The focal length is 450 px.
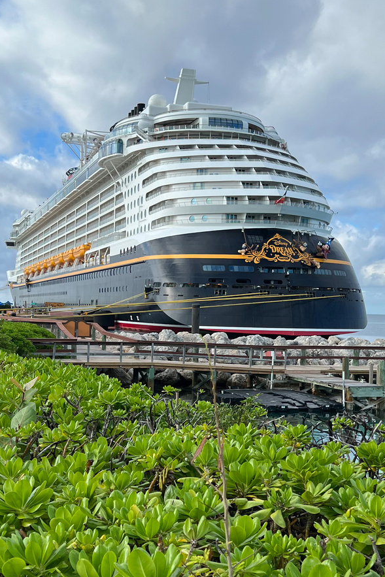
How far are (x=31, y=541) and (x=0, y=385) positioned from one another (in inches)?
113

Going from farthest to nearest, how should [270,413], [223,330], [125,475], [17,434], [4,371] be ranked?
[223,330], [270,413], [4,371], [17,434], [125,475]

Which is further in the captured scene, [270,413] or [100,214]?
[100,214]

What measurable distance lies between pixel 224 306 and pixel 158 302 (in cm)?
386

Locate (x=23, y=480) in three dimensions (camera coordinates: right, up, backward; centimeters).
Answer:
(-61, -70, -164)

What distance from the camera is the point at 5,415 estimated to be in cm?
299

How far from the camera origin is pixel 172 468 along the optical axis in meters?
2.09

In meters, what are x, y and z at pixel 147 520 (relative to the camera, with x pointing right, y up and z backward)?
(-0.15, -0.75, -1.46)

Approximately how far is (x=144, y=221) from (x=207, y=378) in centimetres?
1439

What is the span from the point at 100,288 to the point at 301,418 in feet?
74.4

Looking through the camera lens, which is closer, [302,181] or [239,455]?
[239,455]

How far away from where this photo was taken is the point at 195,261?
23.5 m

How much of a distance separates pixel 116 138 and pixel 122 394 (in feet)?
103

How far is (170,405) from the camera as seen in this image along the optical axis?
13.7ft

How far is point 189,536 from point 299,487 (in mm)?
752

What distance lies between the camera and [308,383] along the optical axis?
16664 millimetres

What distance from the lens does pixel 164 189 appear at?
27.1 metres

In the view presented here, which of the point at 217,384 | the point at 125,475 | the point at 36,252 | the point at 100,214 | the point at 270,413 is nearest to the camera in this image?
the point at 125,475

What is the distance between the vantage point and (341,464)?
77.9 inches

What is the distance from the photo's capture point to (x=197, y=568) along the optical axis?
50.8 inches

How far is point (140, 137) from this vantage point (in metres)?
30.8

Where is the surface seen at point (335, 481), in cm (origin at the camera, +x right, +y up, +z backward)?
(62, -84, -194)
